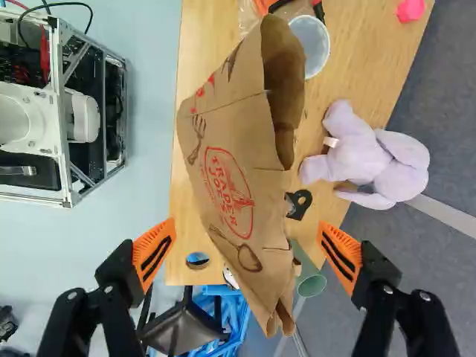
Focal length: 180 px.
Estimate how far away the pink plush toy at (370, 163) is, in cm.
42.7
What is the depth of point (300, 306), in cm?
89.6
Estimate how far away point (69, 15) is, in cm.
80.7
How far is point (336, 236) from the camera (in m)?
0.146
